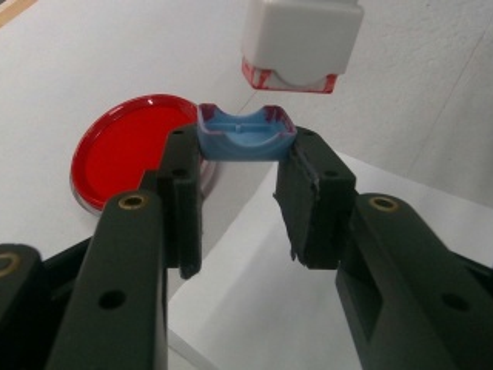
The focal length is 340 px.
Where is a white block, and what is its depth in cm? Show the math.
Position in the image: (299, 39)
Endpoints: (242, 47), (353, 47)
Span in pixels = 353 - 242 = 111 px
Real span ≈ 2.7 cm
Distance from the camera = focal length · real span / span in pixels = 340 · 2.7 / 111 = 8.3 cm
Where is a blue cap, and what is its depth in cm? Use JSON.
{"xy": [245, 139], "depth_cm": 8.6}
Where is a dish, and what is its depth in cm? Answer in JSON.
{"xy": [125, 145], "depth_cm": 18.0}
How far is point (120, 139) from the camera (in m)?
0.184
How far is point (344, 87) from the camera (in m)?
0.183
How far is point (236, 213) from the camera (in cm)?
15.6
